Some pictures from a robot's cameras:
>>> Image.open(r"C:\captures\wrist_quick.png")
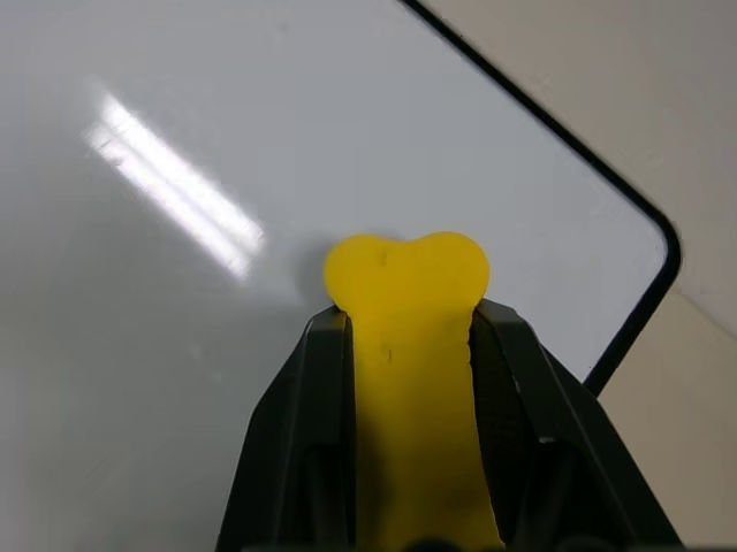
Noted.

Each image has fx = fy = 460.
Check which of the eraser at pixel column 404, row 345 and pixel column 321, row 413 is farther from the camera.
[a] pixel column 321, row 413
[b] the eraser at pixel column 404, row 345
[b] the eraser at pixel column 404, row 345
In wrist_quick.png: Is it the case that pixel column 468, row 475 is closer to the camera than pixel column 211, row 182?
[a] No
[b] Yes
[b] Yes
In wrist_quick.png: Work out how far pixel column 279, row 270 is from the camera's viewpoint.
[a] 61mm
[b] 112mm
[b] 112mm
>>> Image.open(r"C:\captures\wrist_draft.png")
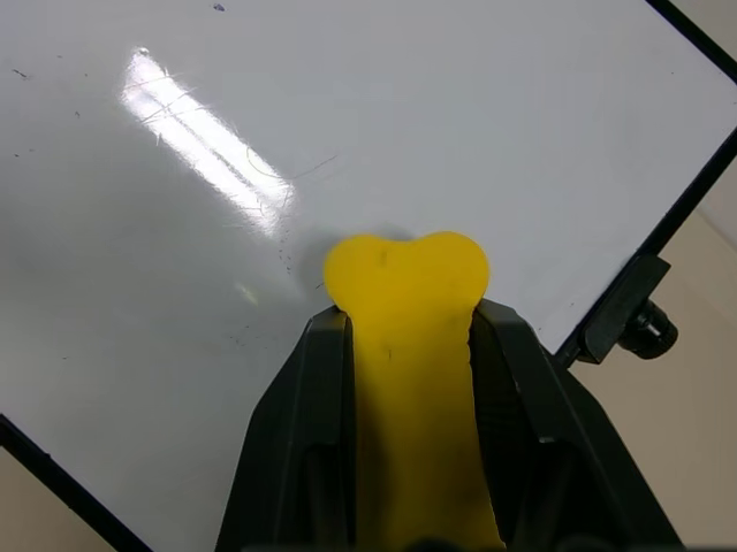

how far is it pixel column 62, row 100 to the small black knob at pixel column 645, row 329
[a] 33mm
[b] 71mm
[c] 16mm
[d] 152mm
[d] 152mm
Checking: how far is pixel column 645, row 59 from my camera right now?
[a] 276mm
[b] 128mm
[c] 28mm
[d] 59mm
[b] 128mm
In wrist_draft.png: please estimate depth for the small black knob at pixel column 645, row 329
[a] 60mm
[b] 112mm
[b] 112mm
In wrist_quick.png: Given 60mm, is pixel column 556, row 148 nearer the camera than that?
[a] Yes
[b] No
[b] No
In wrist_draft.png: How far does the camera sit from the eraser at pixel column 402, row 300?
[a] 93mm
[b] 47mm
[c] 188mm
[a] 93mm
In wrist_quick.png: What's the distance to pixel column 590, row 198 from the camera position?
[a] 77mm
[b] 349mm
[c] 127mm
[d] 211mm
[c] 127mm
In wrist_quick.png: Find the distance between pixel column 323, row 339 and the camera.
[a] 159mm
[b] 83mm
[b] 83mm
